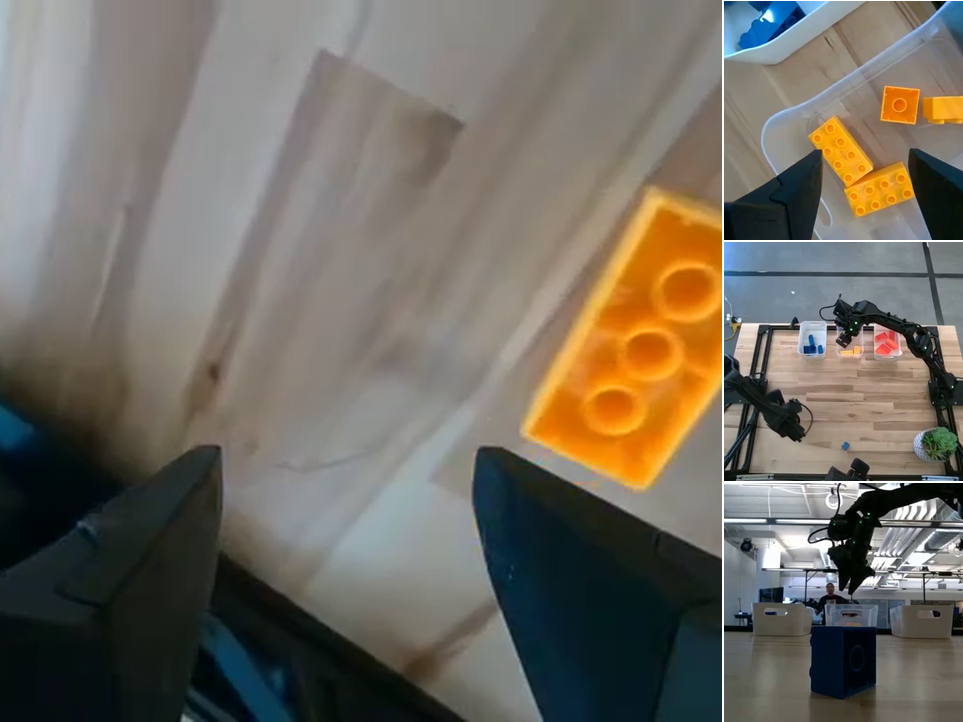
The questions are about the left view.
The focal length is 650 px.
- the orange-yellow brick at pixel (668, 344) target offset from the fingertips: right: 73 mm, up: 11 mm, forward: 42 mm
